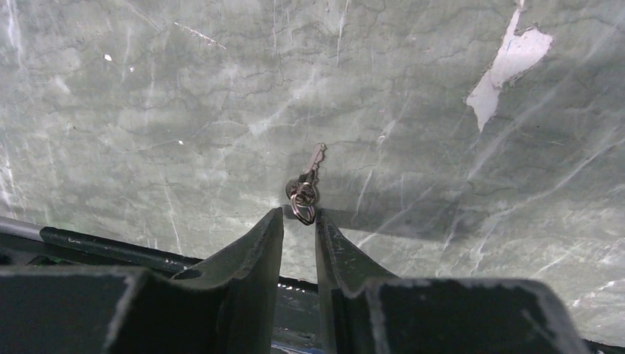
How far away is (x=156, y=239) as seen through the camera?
0.640 ft

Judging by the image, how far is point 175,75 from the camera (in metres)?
0.13

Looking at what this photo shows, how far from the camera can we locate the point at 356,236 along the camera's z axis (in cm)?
15.3

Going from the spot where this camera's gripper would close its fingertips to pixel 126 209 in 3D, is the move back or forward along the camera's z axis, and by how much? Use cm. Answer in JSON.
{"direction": "forward", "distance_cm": 3.7}

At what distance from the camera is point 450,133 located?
0.377 feet

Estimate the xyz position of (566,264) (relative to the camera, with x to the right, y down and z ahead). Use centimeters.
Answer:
(10.8, 3.6, 13.3)

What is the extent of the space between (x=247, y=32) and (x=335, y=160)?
0.193 ft

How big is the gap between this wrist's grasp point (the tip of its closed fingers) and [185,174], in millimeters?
61

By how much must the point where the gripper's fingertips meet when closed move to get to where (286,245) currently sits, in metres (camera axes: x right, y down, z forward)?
(-0.007, 0.018, 0.020)

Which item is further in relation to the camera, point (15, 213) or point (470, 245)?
point (15, 213)

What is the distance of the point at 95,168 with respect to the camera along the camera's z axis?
17.3cm

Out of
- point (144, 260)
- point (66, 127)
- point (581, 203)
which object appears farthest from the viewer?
point (144, 260)

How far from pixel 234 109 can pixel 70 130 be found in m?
0.10

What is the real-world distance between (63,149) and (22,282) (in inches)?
6.85

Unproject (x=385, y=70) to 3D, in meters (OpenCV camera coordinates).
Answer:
(0.025, -0.037, 0.109)

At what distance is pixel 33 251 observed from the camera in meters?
0.22

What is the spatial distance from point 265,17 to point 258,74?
0.02 metres

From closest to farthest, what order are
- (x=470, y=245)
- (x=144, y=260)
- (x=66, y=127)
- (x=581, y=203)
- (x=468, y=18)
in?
(x=468, y=18) → (x=581, y=203) → (x=470, y=245) → (x=66, y=127) → (x=144, y=260)

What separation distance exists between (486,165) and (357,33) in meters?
0.07

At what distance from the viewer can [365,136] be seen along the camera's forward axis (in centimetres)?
12.4

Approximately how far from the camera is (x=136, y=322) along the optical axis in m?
0.03

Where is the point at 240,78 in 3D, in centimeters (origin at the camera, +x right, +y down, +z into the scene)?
(-2.8, -3.9, 12.3)

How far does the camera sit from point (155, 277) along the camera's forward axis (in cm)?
3.5

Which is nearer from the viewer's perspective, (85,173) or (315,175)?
(315,175)

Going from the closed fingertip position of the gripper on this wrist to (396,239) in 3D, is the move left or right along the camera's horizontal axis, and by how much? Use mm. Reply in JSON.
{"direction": "right", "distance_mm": 45}

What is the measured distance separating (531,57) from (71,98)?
0.19m

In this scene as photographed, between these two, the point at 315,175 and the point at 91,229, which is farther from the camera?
the point at 91,229
